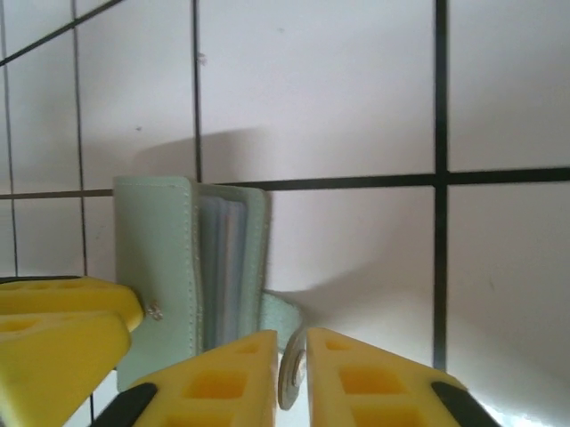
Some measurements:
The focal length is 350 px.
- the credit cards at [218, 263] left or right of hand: left
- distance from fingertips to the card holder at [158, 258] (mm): 67
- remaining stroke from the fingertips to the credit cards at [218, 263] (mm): 48
